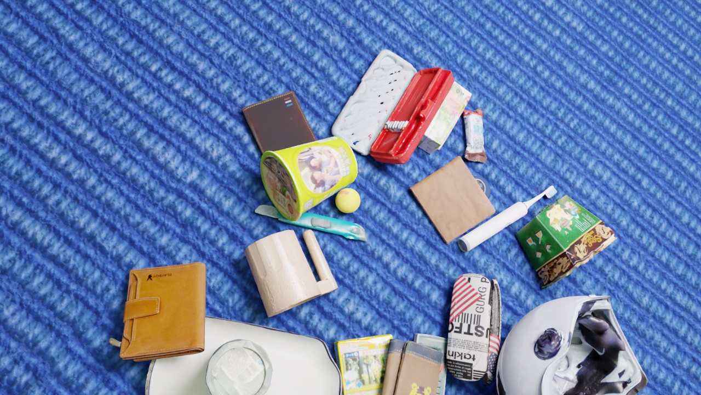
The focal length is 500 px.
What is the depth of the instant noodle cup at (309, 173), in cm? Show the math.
Endpoints: (267, 196), (347, 143)
Real size ≈ 14.7 cm
Size in pixels = √((347 - 267)² + (196 - 143)²) = 96 px
Distance from the camera = focal length · real size / size in pixels = 500 · 14.7 / 96 = 76.6 cm
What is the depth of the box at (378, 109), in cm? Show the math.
Endpoints: (399, 56), (347, 144)
Real size ≈ 17.6 cm
Size in pixels = √((399 - 347)² + (144 - 56)²) = 102 px
Distance from the camera = focal length · real size / size in pixels = 500 · 17.6 / 102 = 86.3 cm
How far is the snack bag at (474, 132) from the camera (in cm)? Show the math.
Endpoints: (471, 110), (476, 161)
Real size ≈ 9.2 cm
Size in pixels = √((476 - 471)² + (161 - 110)²) = 51 px
Distance from the camera = focal length · real size / size in pixels = 500 · 9.2 / 51 = 90.2 cm
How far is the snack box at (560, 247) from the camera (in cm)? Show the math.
Endpoints: (533, 267), (602, 220)
Real size ≈ 14.0 cm
Size in pixels = √((602 - 533)² + (267 - 220)²) = 83 px
Distance from the camera = focal length · real size / size in pixels = 500 · 14.0 / 83 = 84.3 cm
